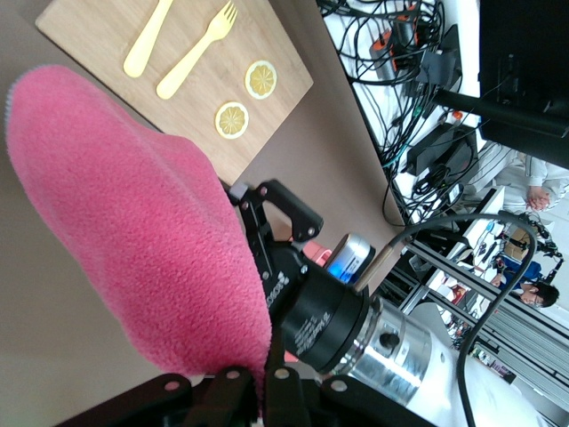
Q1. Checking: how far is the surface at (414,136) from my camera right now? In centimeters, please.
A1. 97.6

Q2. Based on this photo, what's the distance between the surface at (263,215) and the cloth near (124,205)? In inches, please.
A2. 5.4

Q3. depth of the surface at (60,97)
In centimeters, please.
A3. 16.7

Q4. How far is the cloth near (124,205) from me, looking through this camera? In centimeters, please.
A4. 16.0

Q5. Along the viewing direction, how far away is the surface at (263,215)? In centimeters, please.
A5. 28.5

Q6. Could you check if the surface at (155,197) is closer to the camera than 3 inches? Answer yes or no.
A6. No.

